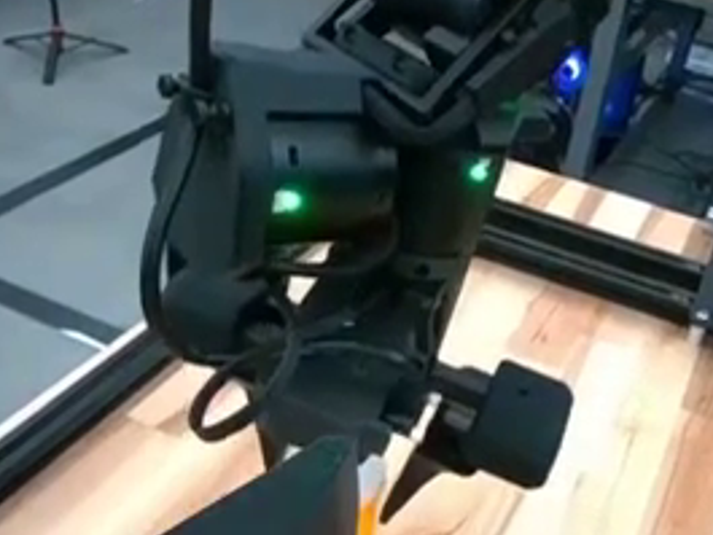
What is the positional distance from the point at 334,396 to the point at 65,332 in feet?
5.629

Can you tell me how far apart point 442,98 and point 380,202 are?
0.045 metres

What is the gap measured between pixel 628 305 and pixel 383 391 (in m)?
0.409

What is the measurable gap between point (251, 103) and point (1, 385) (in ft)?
5.429

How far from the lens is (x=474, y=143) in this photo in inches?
12.60

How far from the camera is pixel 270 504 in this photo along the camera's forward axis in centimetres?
8.5

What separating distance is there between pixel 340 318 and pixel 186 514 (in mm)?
200

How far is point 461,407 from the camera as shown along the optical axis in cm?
38.4

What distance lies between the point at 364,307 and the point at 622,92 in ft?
7.866

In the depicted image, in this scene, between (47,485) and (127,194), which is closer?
(47,485)

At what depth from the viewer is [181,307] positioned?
306 mm

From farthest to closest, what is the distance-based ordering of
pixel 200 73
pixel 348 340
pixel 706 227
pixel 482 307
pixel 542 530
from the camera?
pixel 706 227, pixel 482 307, pixel 542 530, pixel 348 340, pixel 200 73

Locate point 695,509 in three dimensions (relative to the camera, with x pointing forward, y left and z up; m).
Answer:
(0.497, -0.205, -0.147)

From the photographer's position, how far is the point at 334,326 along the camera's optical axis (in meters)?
0.339

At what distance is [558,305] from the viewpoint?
26.53 inches

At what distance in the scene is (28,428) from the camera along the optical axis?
1.676 feet

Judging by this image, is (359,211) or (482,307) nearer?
(359,211)

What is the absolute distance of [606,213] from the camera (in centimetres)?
79.5

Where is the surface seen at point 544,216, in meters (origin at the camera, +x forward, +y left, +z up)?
(0.754, -0.166, 0.045)

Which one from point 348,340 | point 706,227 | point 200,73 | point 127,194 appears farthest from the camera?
point 127,194

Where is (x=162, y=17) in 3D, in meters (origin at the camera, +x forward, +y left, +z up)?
(3.668, 0.746, 0.986)

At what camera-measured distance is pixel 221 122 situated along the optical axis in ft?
0.932

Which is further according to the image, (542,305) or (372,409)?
(542,305)
